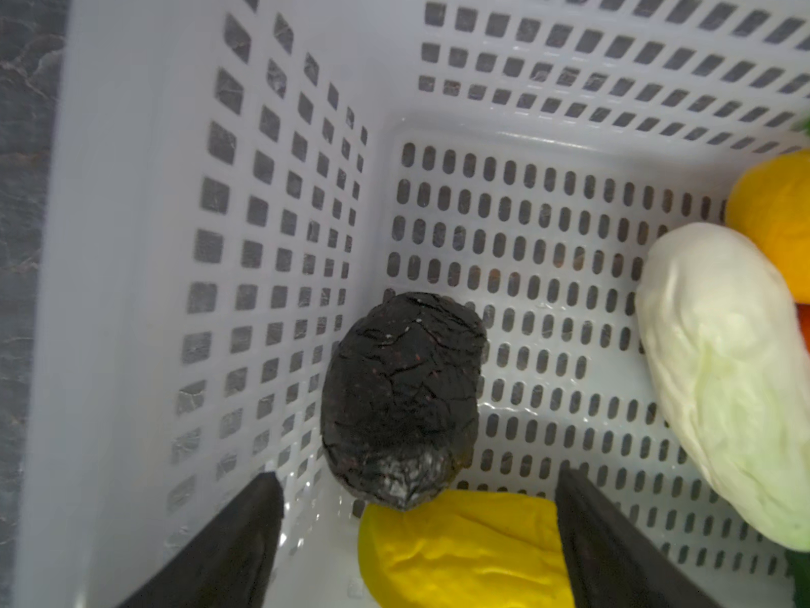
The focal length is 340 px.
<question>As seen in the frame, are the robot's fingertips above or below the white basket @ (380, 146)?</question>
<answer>below</answer>
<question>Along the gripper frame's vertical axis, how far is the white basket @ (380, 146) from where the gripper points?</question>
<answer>up 76mm</answer>
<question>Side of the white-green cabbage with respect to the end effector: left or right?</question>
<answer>right</answer>
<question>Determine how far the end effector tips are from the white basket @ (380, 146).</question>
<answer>132mm</answer>
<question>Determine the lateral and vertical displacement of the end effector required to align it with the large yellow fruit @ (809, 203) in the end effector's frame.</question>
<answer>right 126mm / up 65mm</answer>
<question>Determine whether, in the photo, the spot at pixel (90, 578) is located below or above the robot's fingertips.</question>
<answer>below</answer>
